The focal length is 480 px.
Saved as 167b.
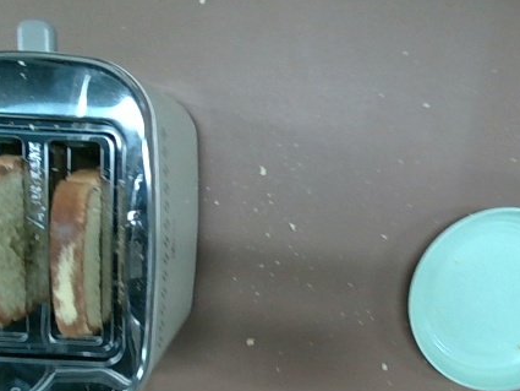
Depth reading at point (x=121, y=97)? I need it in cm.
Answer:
About 31.8 cm from the camera.
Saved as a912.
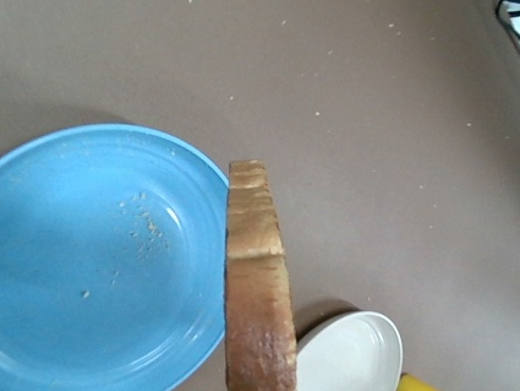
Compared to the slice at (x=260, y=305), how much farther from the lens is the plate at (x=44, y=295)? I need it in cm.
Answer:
Around 17.7 cm deeper.
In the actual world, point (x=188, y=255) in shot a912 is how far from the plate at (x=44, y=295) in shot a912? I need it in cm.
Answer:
Somewhere around 10.0 cm.
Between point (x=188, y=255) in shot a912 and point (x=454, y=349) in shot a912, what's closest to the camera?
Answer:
Point (x=188, y=255) in shot a912 is closer.
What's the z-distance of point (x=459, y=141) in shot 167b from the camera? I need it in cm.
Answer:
Looks like 48.6 cm.
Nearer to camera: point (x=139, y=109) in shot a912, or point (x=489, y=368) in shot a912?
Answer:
Looks like point (x=139, y=109) in shot a912.
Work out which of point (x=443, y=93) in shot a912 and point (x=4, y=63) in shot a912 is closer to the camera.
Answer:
The nearer one is point (x=4, y=63) in shot a912.
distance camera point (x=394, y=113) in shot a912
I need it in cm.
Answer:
Estimated at 46.2 cm.
